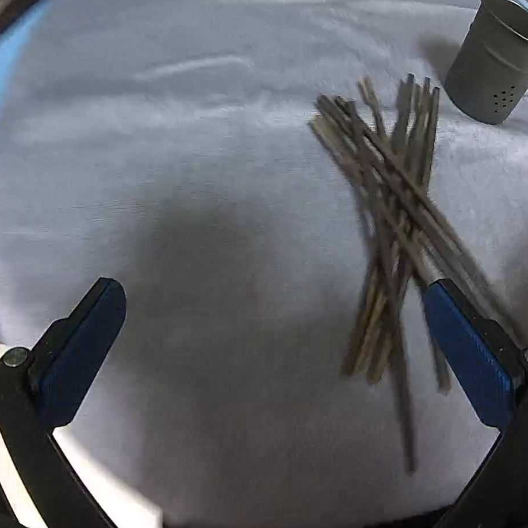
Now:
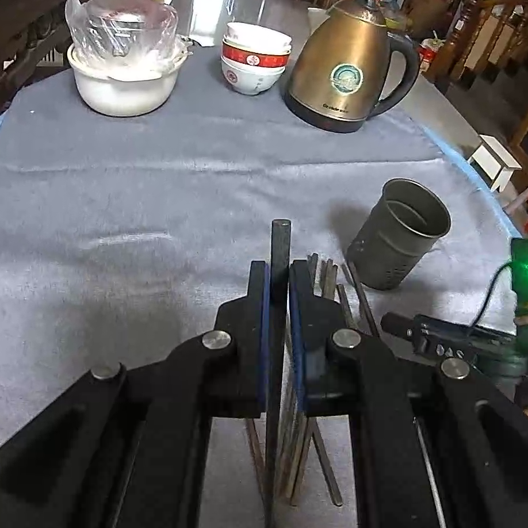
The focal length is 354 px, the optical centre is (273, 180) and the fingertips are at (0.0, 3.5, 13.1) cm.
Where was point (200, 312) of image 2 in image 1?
[280, 130]
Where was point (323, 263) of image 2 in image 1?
[421, 86]
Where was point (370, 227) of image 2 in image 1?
[471, 40]
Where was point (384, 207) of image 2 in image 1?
[486, 13]
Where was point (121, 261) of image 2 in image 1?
[185, 85]
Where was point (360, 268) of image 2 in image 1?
[462, 92]
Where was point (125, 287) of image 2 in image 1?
[190, 110]
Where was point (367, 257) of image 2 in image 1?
[470, 75]
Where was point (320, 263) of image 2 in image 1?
[417, 86]
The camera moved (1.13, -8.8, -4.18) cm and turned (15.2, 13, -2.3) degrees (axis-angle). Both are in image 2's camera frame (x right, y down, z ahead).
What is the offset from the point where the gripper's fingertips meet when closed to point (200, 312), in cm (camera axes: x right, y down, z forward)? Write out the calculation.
Same point in image 1: (280, 130)
Lens distortion: too large to triangulate
Estimated depth ≈ 30.0 cm
Right of the camera ≈ -6.6 cm
Down from the camera ≈ 12.0 cm
From the fingertips = (right, down, depth) - fingertips = (-6.6, 12.0, 30.0) - (0.0, 3.5, 13.1) = (-6.6, 8.5, 16.9) cm
Is that point where the fingertips would close? no
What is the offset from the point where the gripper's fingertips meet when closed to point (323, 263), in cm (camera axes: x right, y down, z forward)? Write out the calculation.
Same point in image 1: (421, 86)
Lens distortion: too large to triangulate
Estimated depth ≈ 37.8 cm
Right of the camera ≈ 5.5 cm
Down from the camera ≈ 9.1 cm
From the fingertips = (right, down, depth) - fingertips = (5.5, 9.1, 37.8) - (0.0, 3.5, 13.1) = (5.5, 5.6, 24.7) cm
Is that point where the fingertips would close? no
